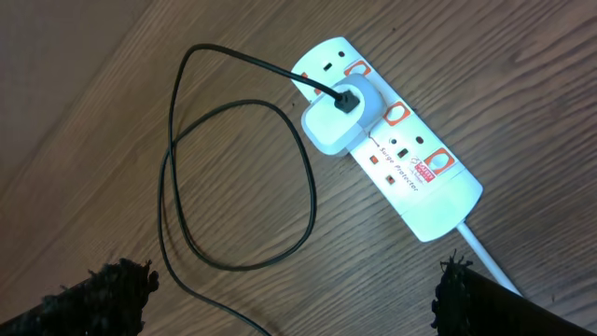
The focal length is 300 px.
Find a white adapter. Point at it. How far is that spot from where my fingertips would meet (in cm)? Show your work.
Where the fingertips would meet: at (295, 277), depth ≈ 9.5 cm
White adapter: at (430, 188), depth ≈ 24.8 cm
Ahead = object depth - fingertip depth = 24.8 - 9.5 = 15.3 cm
Right of the fingertips ≈ 11.1 cm
Down from the fingertips ≈ -1.7 cm
Total distance = √(ahead² + right² + down²) = √(15.3² + 11.1² + (-1.7)²) = 19.0 cm
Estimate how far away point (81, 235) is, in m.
0.466
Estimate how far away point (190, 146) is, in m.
0.388
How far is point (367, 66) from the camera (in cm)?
28.2
